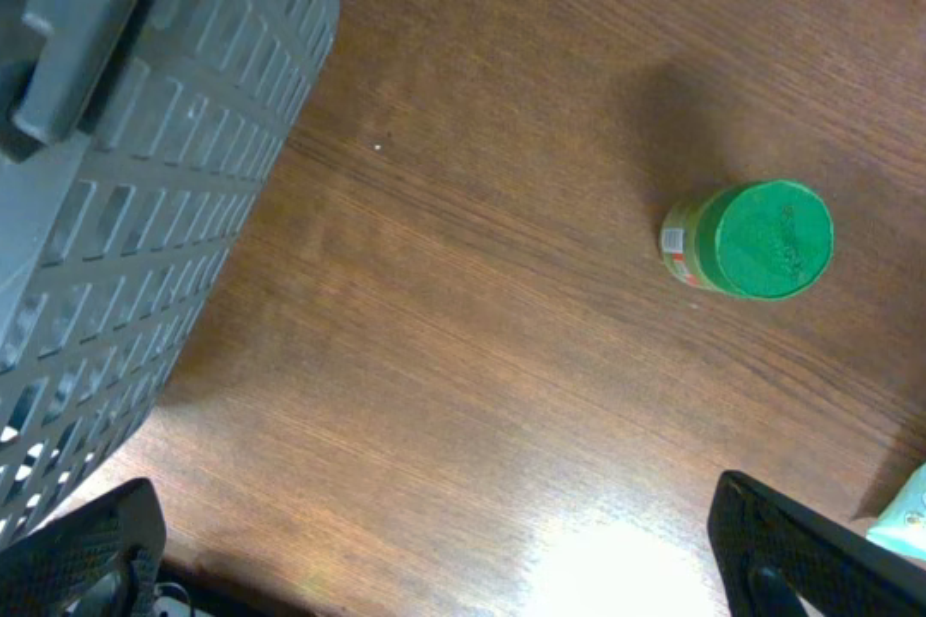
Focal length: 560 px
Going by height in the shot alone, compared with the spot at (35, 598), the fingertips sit higher.
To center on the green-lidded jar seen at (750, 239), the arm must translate right.
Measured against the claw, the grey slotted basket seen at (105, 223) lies left.
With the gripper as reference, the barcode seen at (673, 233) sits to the right.
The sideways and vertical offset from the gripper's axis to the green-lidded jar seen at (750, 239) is 16.9 cm right and 2.6 cm down.
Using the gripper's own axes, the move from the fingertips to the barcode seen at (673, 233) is 15.0 cm right, 4.2 cm down and 27.6 cm forward.
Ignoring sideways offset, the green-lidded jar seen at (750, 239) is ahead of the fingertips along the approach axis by 22.0 cm.
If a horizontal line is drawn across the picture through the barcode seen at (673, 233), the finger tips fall below it.
